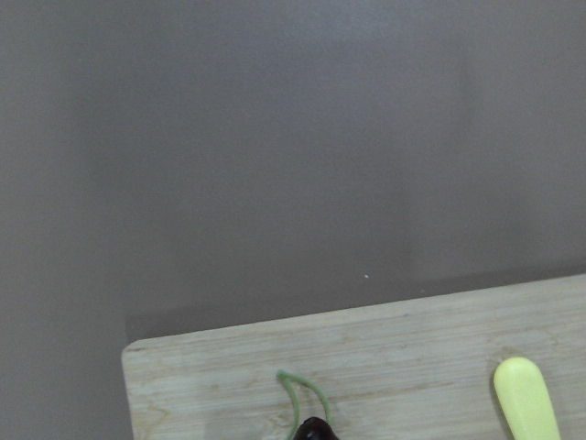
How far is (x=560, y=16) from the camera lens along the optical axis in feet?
0.722

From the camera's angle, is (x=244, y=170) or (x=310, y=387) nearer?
(x=310, y=387)

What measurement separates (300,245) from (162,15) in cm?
14.7

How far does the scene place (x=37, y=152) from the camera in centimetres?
23.6

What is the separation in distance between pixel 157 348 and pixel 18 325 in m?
0.089

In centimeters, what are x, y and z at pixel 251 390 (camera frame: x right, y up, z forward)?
(-2.1, -8.4, 20.7)

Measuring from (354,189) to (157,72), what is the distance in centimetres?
12.5

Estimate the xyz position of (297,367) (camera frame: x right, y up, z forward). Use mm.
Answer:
(1, -72, 206)

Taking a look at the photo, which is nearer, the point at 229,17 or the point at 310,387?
the point at 310,387

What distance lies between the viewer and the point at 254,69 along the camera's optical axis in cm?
22.9

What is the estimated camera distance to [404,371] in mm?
204

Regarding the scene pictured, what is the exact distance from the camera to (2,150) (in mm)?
237

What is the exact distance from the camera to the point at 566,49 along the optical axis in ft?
0.720

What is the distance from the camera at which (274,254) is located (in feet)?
0.745

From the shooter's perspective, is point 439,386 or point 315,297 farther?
point 315,297

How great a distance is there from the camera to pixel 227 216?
0.751ft

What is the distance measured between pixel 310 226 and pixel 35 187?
15.5cm

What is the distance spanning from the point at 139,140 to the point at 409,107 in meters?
0.147

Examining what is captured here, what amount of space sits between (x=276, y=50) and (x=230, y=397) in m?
0.181

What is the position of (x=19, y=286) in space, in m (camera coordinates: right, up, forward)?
(-0.153, -0.038, 0.235)

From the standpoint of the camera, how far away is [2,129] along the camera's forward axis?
23.7 cm
